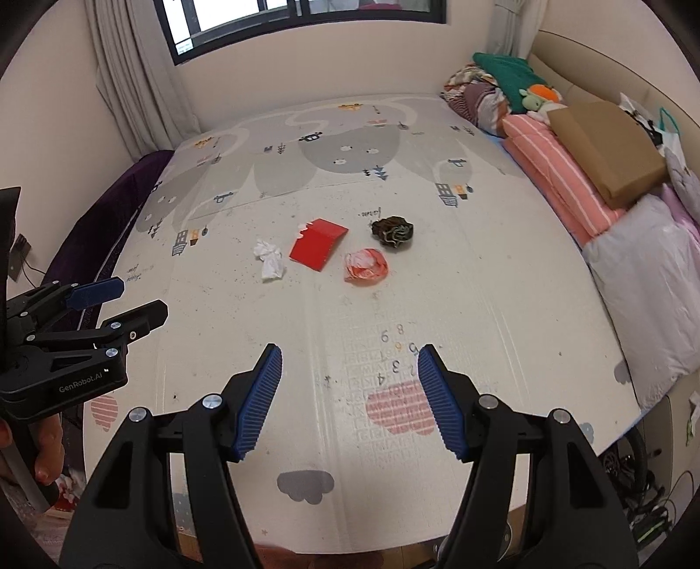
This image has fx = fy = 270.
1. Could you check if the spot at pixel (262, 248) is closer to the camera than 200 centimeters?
Yes.
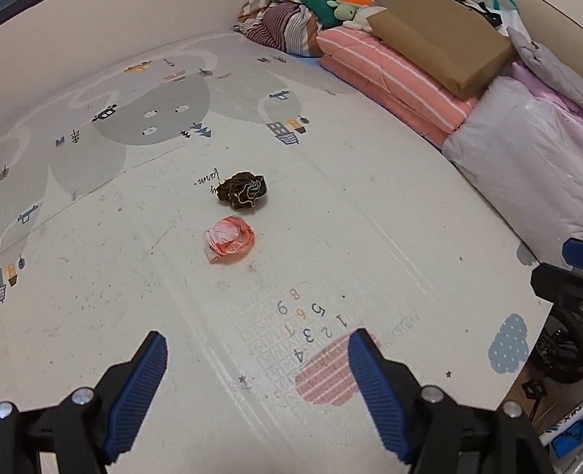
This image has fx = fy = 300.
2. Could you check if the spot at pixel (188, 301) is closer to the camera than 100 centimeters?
Yes.
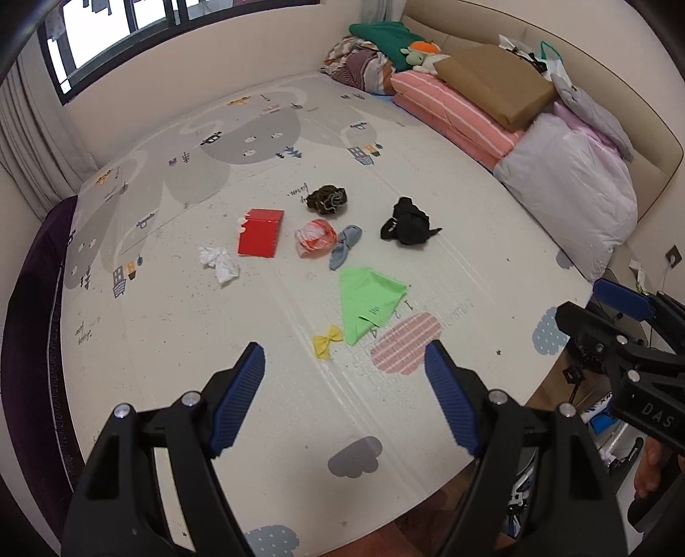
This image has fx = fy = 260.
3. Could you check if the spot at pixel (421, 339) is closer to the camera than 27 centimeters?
No.
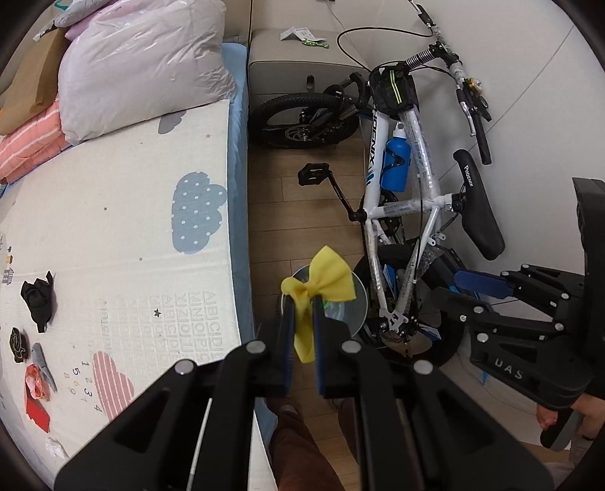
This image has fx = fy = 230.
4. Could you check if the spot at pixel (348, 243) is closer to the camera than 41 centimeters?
No.
